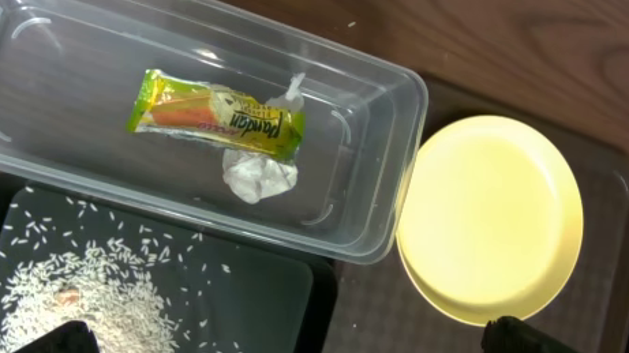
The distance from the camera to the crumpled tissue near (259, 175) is 34.2 cm.
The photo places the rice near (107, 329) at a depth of 33.8 cm.
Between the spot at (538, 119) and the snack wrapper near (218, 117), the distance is 31.2 cm.
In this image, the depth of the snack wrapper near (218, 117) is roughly 33.3 cm.
